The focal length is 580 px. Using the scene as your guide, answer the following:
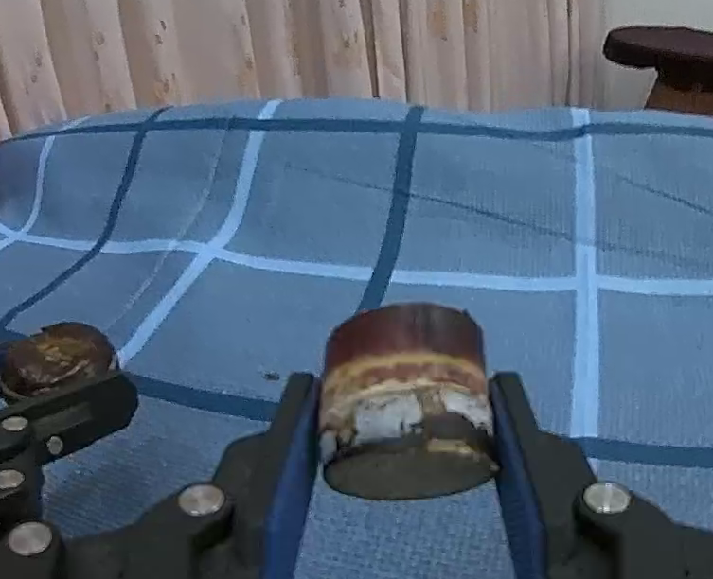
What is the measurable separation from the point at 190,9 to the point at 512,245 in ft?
3.659

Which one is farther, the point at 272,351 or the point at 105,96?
the point at 105,96

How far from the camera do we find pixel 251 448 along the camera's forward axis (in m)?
0.094

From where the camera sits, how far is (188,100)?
1.222 metres

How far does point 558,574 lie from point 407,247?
0.256m

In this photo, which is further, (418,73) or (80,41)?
(418,73)

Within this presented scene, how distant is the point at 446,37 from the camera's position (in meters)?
1.632

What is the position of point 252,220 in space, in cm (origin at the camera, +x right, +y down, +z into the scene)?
(-6.5, -4.2, 35.3)

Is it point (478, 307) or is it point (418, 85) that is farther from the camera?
point (418, 85)

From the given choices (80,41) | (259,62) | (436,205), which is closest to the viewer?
(436,205)

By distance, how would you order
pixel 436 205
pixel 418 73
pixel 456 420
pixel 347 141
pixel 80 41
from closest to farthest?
pixel 456 420 → pixel 436 205 → pixel 347 141 → pixel 80 41 → pixel 418 73

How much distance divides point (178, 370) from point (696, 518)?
0.722 ft

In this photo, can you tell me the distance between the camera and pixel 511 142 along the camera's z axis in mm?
321

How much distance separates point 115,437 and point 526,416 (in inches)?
7.40

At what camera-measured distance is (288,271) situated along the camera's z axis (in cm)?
31.7

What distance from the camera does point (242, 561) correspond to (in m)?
0.071

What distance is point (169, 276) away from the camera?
321mm

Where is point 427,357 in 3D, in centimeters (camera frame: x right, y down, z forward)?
(1.3, 1.2, 10.4)

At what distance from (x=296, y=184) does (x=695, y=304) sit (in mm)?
239

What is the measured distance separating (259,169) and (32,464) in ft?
0.903

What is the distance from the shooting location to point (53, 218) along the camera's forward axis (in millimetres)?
415

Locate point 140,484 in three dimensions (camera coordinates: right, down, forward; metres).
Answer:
(-0.083, 0.076, 0.204)

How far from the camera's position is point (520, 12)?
6.019 ft
